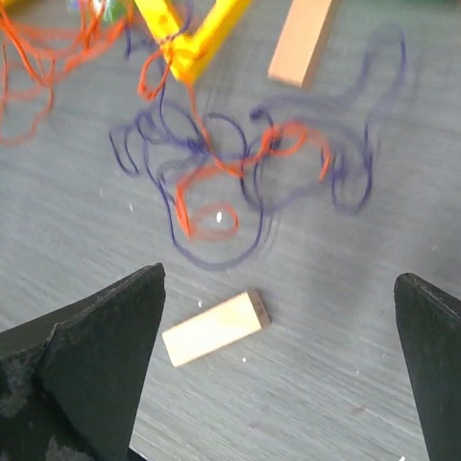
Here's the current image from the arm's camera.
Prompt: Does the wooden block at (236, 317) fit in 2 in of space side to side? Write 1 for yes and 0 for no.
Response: 1

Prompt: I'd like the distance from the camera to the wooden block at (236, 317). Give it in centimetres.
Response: Close to 26.3 cm.

